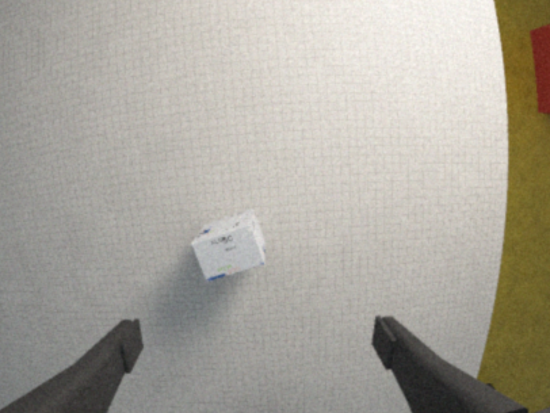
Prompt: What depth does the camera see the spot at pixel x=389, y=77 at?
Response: 0.418 m.

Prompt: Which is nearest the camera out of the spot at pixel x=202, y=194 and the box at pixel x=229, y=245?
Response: The box at pixel x=229, y=245.

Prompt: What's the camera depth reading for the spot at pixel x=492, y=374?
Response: 1.224 m.

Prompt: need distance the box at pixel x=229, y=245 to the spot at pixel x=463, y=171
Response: 0.336 m.

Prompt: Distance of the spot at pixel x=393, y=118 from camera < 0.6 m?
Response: Yes.

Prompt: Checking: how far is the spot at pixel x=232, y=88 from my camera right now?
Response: 0.415 m.

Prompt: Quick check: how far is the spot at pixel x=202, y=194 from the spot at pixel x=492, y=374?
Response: 1.516 m.

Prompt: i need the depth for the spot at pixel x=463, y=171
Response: 0.442 m.

